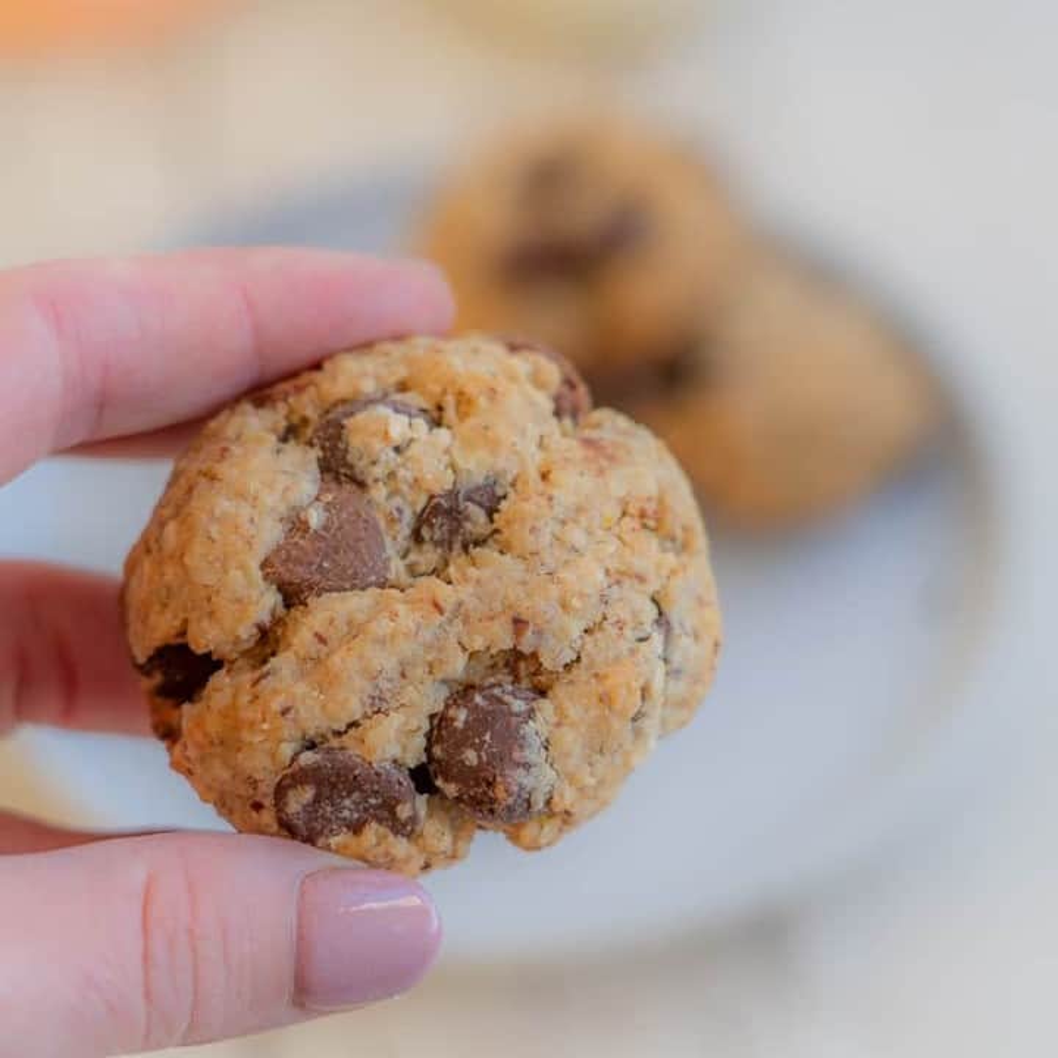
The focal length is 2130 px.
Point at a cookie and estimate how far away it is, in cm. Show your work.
Pixel: (420, 603)
Edge pixels: (134, 651), (707, 554)
Span in the image = √((707 - 134)² + (651 - 554)²) = 581 px
Actual span ≈ 5.2 cm
Depth = focal length · actual span / span in the image = 2130 · 5.2 / 581 = 19.1 cm
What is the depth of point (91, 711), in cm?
25.4
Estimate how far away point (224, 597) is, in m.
0.190
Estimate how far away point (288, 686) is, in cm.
18.6
